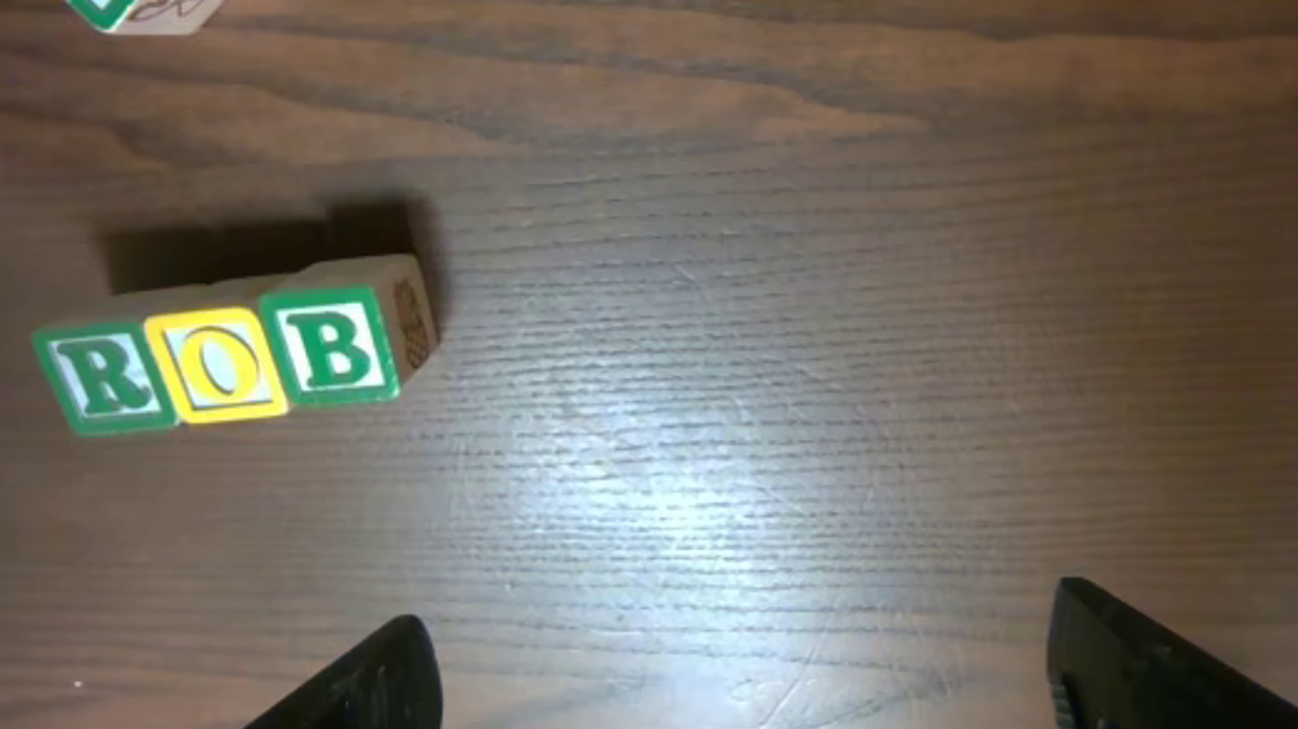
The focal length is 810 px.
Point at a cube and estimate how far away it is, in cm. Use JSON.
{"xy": [351, 324], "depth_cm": 19.6}
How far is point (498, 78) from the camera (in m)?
0.203
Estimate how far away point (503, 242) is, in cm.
21.9
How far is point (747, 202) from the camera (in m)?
0.213
